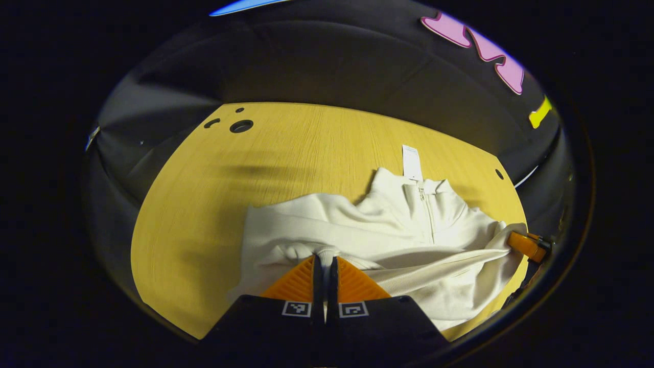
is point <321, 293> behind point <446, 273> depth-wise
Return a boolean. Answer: False
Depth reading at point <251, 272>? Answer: Its depth is about 14.5 centimetres.
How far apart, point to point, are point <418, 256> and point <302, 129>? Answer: Best guess: 31.9 centimetres.
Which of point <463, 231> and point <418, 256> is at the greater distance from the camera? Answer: point <463, 231>
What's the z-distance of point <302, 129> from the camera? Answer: That's 30.6 centimetres.
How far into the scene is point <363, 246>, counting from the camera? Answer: Its depth is about 17.7 centimetres.
